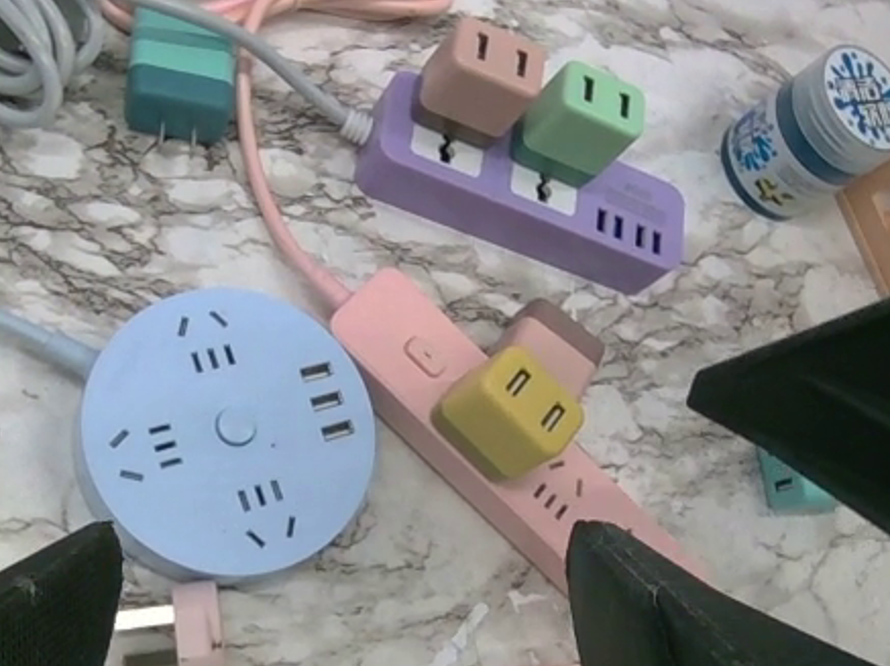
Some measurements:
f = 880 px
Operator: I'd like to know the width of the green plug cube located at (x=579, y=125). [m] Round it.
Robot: Looks like 0.04 metres.
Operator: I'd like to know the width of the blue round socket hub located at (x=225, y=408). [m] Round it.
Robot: Looks like 0.11 metres.
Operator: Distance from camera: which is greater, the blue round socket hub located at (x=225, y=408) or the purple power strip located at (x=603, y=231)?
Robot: The purple power strip is more distant.
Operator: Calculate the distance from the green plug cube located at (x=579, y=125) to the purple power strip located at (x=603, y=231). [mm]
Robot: 59 millimetres
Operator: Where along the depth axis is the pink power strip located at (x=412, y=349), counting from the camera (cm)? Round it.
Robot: Close to 36 centimetres.
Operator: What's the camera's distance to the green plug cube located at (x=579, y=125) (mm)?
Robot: That's 367 millimetres.
